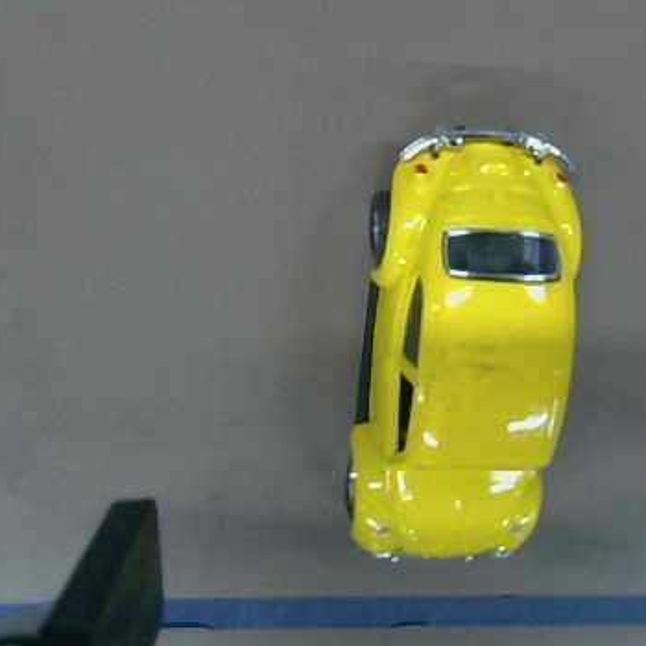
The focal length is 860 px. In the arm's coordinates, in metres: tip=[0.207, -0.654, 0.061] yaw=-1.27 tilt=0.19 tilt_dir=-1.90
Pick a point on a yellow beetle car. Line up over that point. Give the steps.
Yellow beetle car: pixel (477, 227)
Spot straight below the gripper: (370, 405)
Error right in the picture: about 0.023 m
Error up in the picture: about 0.045 m
Picture right, in the arm's axes = (cos(yaw), sin(yaw)) = (cos(-1.27), sin(-1.27)) = (0.296, -0.955)
Picture up, in the arm's axes = (-sin(yaw), cos(yaw)) = (0.955, 0.296)
Move = error right * picture right + error up * picture up = 0.023 * (0.296, -0.955) + 0.045 * (0.955, 0.296) = (0.050, -0.009) m
New position = tip + move = (0.207, -0.654) + (0.050, -0.009) = (0.257, -0.663) m
Distance to move = sqrt(0.050^2 + (-0.009)^2) = 0.051 m
Already lined up (within 0.02 m)? 0.051 >= 0.02, so no
